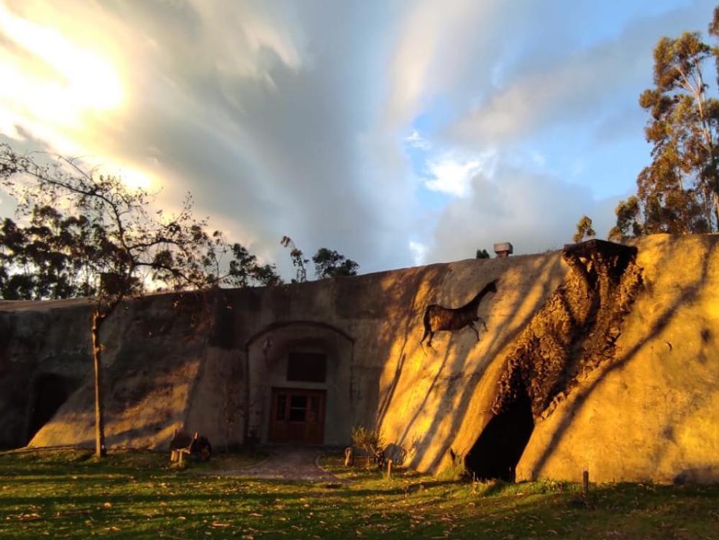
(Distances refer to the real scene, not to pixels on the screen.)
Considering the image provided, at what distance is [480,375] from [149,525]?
9.62 m

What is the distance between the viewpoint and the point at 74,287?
45.9m

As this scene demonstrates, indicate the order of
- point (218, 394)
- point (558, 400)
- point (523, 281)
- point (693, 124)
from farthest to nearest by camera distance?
point (693, 124) → point (218, 394) → point (523, 281) → point (558, 400)

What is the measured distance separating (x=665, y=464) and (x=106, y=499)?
1108cm

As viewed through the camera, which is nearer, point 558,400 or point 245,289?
point 558,400

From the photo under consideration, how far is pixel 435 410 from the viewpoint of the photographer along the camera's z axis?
16364 millimetres

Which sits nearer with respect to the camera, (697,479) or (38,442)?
(697,479)

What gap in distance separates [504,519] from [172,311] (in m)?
16.9

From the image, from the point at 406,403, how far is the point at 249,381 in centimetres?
721

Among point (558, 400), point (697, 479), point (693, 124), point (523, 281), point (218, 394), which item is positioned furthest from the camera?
point (693, 124)

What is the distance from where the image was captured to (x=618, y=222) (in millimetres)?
36819

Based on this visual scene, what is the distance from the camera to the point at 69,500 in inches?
433

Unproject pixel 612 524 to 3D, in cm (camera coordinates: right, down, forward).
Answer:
(415, 416, 848)

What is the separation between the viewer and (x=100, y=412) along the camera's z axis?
18.0 meters

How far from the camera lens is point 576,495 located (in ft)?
32.9

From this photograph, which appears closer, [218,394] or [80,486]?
[80,486]

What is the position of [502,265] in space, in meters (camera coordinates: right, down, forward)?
(4.88, -0.13, 18.26)

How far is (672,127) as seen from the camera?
113ft

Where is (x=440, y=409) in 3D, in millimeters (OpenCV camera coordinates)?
(2471, 4200, 16184)

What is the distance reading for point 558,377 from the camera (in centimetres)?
1274

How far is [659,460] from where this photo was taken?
401 inches

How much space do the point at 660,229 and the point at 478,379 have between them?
25858mm

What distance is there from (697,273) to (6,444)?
23827 mm
